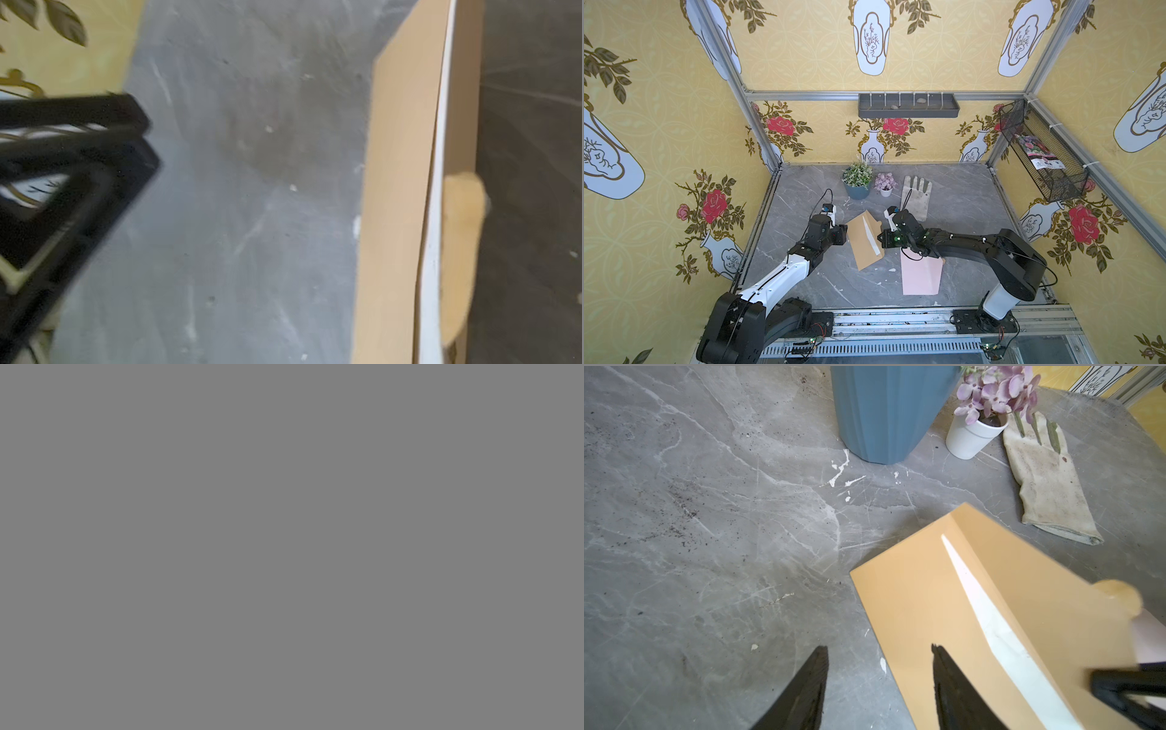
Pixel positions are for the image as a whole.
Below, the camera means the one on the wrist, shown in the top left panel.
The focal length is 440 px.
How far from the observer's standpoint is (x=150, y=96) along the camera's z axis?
0.46 meters

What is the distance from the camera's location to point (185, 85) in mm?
403

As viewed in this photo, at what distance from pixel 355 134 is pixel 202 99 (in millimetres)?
173

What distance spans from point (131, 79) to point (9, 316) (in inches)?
15.58

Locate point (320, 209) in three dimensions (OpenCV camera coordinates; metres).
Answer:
(0.018, 0.014, 0.243)

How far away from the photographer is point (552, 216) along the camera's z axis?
0.458 feet

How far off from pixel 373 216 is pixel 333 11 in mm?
127

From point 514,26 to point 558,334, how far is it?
117 mm

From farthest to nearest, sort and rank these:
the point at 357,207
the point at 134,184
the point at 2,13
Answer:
1. the point at 2,13
2. the point at 357,207
3. the point at 134,184

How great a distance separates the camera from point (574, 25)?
0.15 metres

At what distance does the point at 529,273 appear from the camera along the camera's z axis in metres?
0.14

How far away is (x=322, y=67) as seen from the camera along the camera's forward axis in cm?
26.5

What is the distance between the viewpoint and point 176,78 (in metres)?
0.42

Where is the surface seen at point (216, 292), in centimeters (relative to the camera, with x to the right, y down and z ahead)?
(-4.3, 6.7, 30.9)

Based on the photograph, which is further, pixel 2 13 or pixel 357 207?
pixel 2 13

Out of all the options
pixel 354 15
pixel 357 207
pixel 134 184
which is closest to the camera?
pixel 134 184

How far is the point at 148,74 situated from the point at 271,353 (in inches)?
11.79

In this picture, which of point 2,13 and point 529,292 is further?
point 2,13

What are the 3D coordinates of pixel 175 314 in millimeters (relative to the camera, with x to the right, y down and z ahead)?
(-75, 88, 345)

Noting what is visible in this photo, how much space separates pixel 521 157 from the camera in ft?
0.51

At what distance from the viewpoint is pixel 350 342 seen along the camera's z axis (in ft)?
0.68

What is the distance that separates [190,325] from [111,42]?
34.4 centimetres
